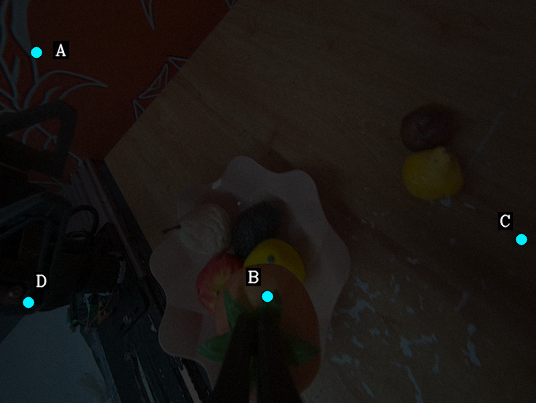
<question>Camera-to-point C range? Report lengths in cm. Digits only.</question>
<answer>25.0</answer>
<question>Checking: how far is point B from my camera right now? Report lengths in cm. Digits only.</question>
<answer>10.5</answer>
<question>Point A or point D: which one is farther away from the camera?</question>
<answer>point A</answer>
